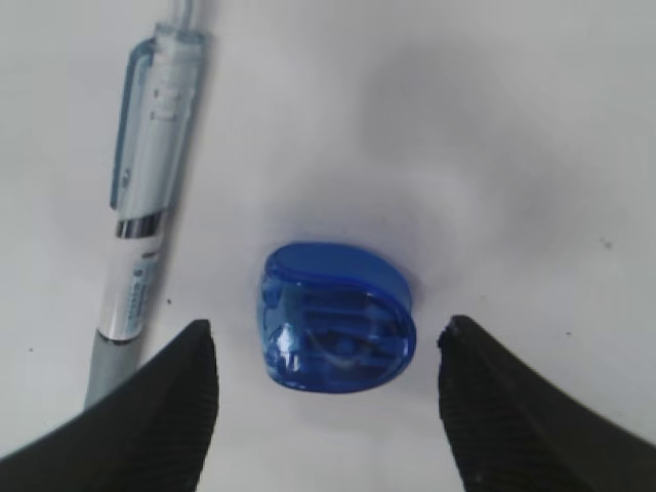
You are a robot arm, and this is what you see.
Question: How far is the pen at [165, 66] displaced vertically from the end effector's aim, in the end effector frame (centimetres)?
Answer: 6.0 up

Question: Along the gripper frame's vertical axis, how far is the blue pencil sharpener from where the gripper points (centimetres)?
Answer: 0.2 down

Question: How much farther forward along the tool axis is the pen than the fingertips (centimetres)?
Answer: 1.5

Question: How far laterally do the gripper fingers have to travel to be aligned with the blue pencil sharpener (centimetres)?
Answer: 0.3 to the right

Question: Do we move right or left to line up with the pen?
Answer: left

